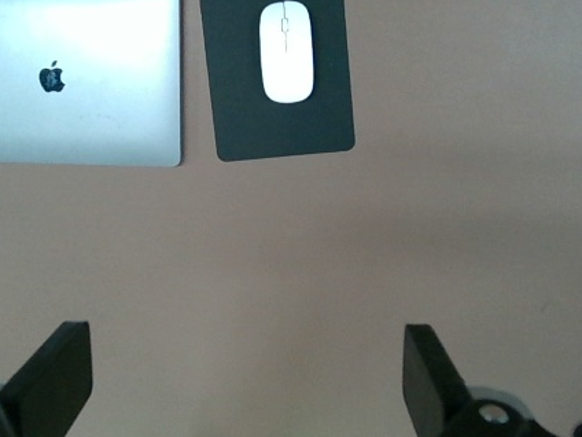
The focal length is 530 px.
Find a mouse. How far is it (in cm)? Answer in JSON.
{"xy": [286, 28], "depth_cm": 60.0}
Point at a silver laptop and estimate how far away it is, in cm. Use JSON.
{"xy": [48, 72], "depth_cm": 62.0}
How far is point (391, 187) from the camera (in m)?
0.637
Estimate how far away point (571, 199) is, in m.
0.632
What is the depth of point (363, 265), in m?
0.653
